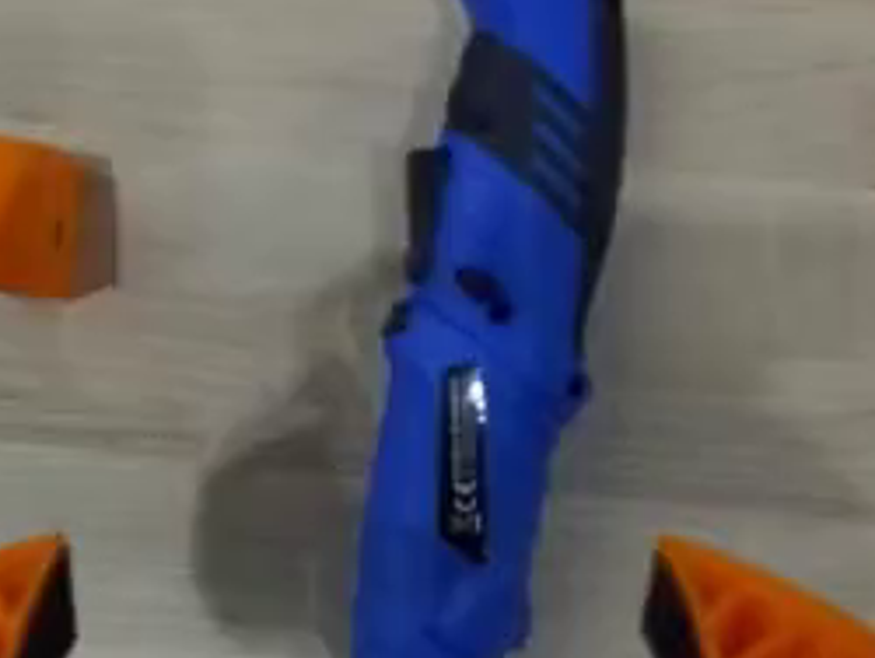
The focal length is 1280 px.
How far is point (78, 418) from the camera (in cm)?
37.2
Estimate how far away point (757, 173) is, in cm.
35.7
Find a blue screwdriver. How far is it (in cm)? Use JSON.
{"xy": [512, 187], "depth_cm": 32.3}
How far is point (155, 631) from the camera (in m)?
0.378
